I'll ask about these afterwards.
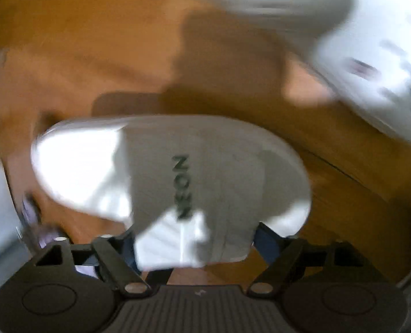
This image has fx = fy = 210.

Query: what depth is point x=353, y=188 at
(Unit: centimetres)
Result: Depth: 19 centimetres.
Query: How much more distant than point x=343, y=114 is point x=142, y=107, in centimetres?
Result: Looks like 10 centimetres.
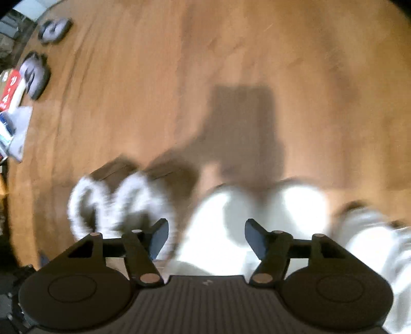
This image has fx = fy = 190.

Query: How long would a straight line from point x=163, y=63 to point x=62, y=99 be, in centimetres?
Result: Just about 35 centimetres.
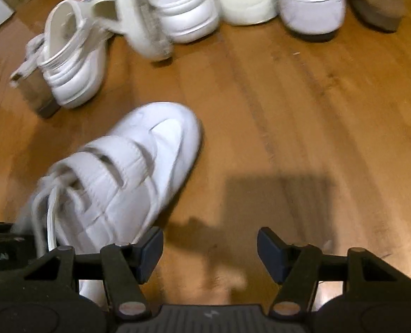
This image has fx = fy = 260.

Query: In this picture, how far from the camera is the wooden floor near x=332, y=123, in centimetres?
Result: Close to 24 centimetres.
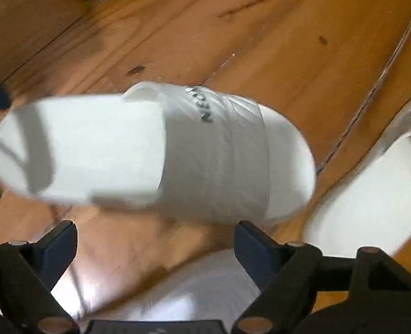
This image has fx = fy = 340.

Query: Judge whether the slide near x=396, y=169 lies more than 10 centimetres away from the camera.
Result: Yes.
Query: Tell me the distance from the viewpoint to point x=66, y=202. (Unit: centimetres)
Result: About 26 centimetres from the camera.
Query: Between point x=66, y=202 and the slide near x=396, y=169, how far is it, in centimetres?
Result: About 31 centimetres, straight-line.
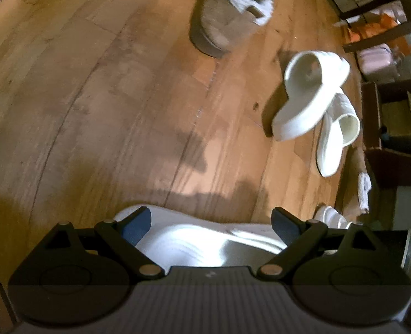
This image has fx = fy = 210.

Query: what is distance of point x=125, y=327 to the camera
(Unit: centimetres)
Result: Close to 4 centimetres.
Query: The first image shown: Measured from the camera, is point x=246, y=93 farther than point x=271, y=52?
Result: Yes.
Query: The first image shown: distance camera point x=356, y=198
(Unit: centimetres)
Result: The camera is 19 centimetres from point x=356, y=198.
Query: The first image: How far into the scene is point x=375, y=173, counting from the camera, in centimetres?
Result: Roughly 17 centimetres from the viewpoint.
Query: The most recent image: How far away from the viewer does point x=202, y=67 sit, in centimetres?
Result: Point x=202, y=67 sits about 26 centimetres away.
